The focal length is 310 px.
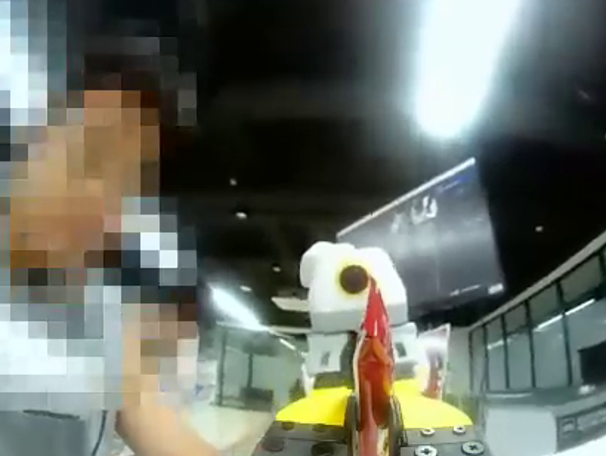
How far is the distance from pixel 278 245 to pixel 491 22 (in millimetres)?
3106

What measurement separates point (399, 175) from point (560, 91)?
1.469 m

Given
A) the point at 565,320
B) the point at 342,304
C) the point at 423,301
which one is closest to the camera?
the point at 342,304

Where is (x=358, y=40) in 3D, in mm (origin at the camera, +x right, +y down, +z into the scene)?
(274, -1136, 1627)

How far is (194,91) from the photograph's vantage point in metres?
2.121

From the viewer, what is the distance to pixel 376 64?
1734mm

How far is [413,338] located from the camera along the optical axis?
20.6cm

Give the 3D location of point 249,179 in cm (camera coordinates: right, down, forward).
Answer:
(-51.4, -44.5, 288.1)

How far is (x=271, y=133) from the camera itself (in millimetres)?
2388

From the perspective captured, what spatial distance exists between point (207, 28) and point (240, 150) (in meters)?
1.104

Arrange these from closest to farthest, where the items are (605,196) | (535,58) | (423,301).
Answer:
(423,301), (535,58), (605,196)

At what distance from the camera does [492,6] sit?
1.055 metres

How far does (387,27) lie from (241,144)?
1.481 metres

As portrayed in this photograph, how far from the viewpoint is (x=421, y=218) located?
0.790 m

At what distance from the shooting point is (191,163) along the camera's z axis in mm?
2783

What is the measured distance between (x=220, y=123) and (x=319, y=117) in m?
0.804

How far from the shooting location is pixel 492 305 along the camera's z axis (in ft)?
14.472

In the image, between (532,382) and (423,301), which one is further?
(532,382)

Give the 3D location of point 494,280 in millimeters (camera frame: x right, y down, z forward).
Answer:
(392, 108, 551)

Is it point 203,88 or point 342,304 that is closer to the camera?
point 342,304

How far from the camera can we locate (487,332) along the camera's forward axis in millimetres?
4399

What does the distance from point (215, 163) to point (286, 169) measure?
2.196ft
